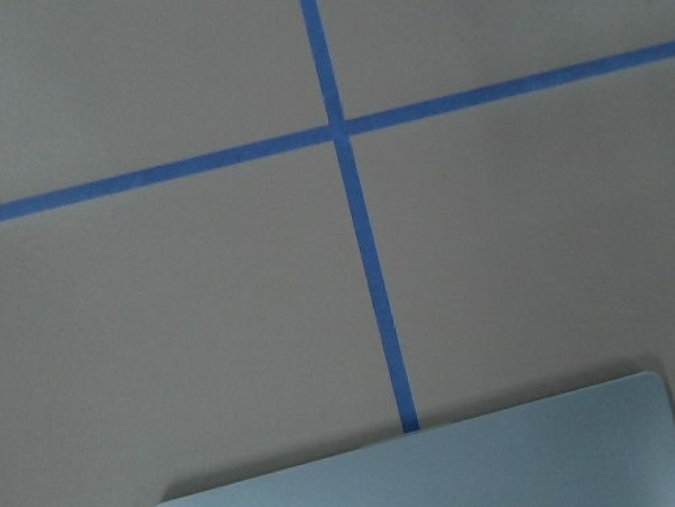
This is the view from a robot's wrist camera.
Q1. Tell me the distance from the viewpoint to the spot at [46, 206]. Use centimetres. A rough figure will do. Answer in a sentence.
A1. The estimated depth of the spot at [46, 206] from the camera is 37 cm.

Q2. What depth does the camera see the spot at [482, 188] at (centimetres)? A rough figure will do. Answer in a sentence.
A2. The spot at [482, 188] sits 37 cm from the camera.

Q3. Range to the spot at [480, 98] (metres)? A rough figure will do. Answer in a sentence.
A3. Looking through the camera, the spot at [480, 98] is about 0.37 m away.

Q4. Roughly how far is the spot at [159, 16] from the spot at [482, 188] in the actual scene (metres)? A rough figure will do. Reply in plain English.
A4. Straight-line distance, the spot at [159, 16] to the spot at [482, 188]: 0.22 m.

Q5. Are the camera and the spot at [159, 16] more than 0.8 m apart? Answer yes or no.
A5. No

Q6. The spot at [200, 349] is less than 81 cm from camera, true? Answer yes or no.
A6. Yes

